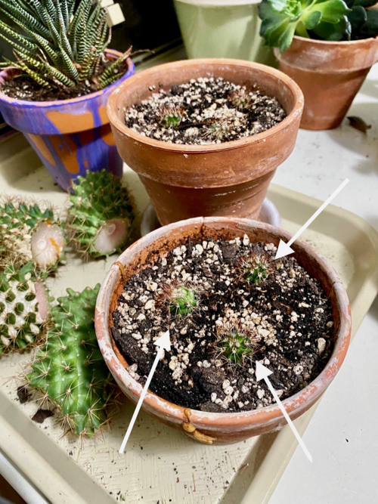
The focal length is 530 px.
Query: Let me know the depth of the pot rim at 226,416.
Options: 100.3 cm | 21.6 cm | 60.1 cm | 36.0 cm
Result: 21.6 cm
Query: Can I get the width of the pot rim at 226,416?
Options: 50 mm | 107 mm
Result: 107 mm
